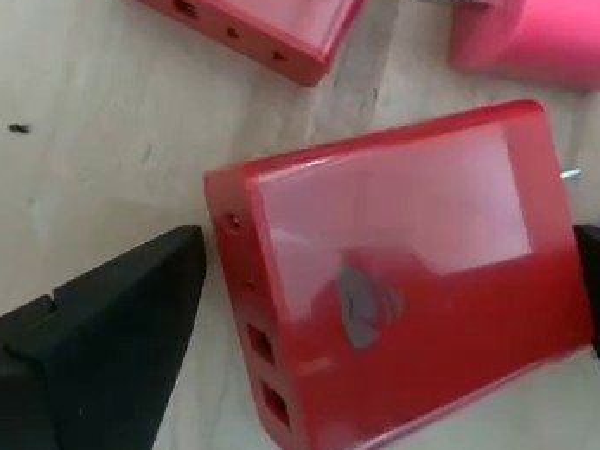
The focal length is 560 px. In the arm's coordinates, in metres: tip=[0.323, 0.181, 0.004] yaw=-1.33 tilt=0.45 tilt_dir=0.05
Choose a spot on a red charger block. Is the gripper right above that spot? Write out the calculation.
Red charger block: pixel (393, 232)
Going straight down, the gripper lands at: (383, 246)
Offset right in the image ≈ -0.002 m
Offset up in the image ≈ 0.004 m
Image right, in the arm's axes = (cos(yaw), sin(yaw)) = (cos(-1.33), sin(-1.33)) = (0.238, -0.971)
Image up, in the arm's axes = (-sin(yaw), cos(yaw)) = (0.971, 0.238)
Move = offset right × image right + offset up × image up = -0.002 × (0.238, -0.971) + 0.004 × (0.971, 0.238) = (0.003, 0.003) m
Target = tip + move = (0.323, 0.181) + (0.003, 0.003) = (0.326, 0.184) m
Distance to move = √(0.003² + 0.003²) = 0.004 m
Lined up (within 0.02 m)? 0.004 < 0.02, so yes
